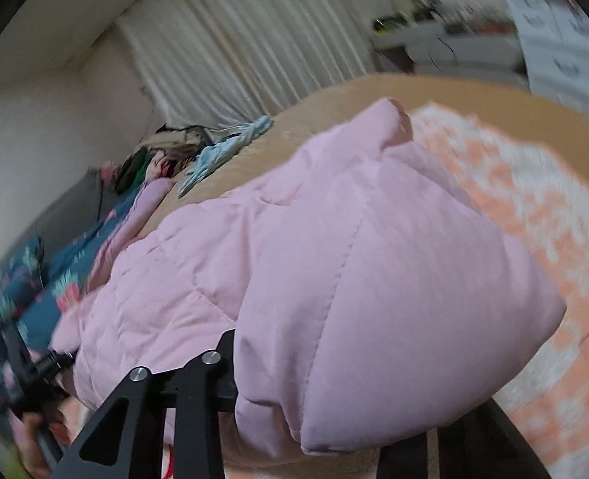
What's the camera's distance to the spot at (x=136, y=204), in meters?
1.126 meters
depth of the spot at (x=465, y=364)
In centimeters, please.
4.1 centimeters
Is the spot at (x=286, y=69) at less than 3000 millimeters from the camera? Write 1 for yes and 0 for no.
1
